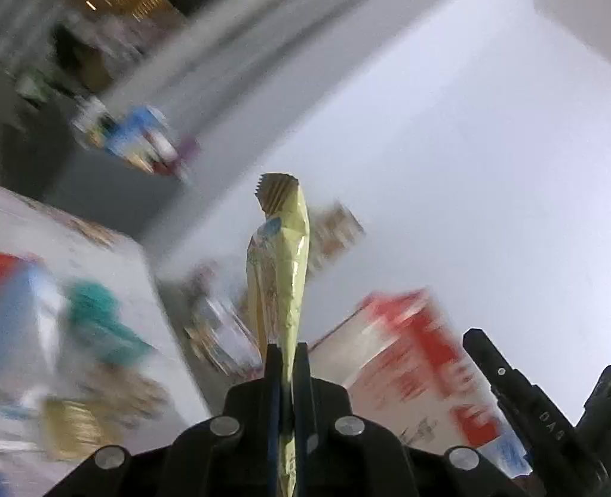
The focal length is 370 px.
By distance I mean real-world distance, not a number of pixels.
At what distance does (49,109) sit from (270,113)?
2.835 feet

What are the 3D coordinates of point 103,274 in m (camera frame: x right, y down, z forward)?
(-0.277, 0.034, 0.450)

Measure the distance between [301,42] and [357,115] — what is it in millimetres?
416

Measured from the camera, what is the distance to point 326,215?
1.70 m

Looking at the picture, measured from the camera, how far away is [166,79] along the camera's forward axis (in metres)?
1.25

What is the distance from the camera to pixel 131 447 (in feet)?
0.95

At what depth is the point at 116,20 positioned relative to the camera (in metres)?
1.32

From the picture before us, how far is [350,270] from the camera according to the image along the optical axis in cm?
180.5

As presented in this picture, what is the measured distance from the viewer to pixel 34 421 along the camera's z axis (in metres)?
0.22

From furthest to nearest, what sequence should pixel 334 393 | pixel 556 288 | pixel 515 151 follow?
pixel 515 151, pixel 556 288, pixel 334 393

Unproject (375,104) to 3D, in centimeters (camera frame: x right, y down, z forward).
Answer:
(32.6, -66.3, 158.7)

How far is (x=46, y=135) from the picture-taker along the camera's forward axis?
90.7cm

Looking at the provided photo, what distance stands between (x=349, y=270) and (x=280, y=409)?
5.674ft

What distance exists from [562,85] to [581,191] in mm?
656

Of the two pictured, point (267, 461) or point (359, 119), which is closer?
point (267, 461)

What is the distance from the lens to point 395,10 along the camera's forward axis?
135.0 cm

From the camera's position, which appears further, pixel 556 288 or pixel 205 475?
pixel 556 288

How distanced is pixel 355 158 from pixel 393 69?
0.52m

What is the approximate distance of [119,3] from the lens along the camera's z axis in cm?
163.9

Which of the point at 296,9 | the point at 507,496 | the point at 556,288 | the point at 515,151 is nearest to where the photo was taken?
the point at 507,496

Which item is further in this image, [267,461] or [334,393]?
[334,393]

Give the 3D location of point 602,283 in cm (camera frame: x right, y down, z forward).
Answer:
(149.8, 15.1, 138.6)

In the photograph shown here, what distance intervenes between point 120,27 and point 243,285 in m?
1.39
